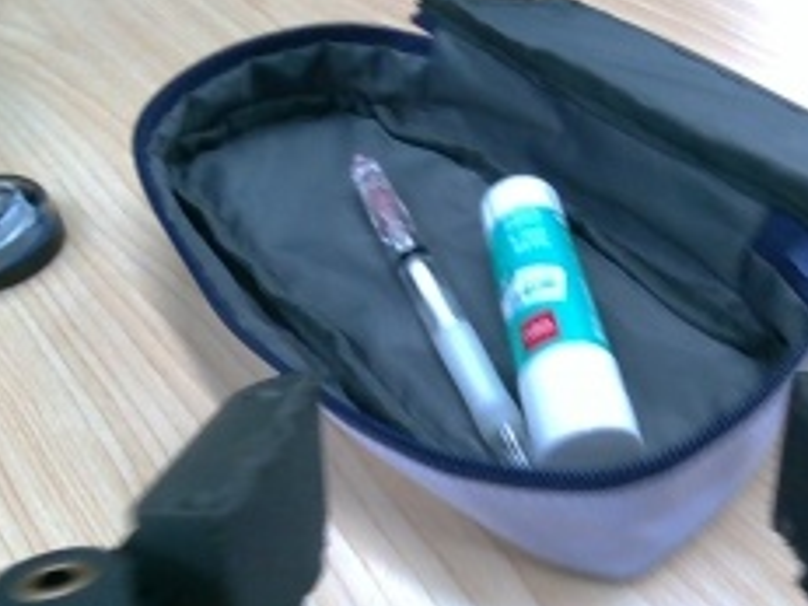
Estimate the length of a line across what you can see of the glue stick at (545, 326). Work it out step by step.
True size ≈ 2.2 cm
Opposite edges: (508, 339), (591, 311)
Size in pixels = √((591 - 508)² + (339 - 311)²) = 88 px
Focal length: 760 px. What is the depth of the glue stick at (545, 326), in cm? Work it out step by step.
Depth = focal length · true size / size in pixels = 760 · 2.2 / 88 = 19.0 cm
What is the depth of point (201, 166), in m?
0.262
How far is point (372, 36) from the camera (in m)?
0.282
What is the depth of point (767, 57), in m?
0.332
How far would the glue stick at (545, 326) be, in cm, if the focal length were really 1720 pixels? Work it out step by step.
Depth = focal length · true size / size in pixels = 1720 · 2.2 / 88 = 43.0 cm
